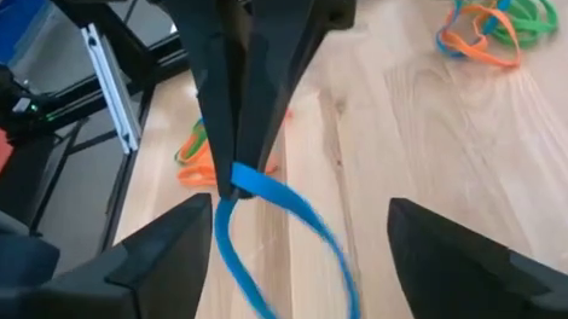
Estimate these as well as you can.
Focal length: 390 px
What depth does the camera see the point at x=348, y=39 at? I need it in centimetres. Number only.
38.2
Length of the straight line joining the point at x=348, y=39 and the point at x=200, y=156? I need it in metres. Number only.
0.184
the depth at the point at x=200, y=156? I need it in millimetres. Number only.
372
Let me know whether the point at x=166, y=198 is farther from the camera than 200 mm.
yes
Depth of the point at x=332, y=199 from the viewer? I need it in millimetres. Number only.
287
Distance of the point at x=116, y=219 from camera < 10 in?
no
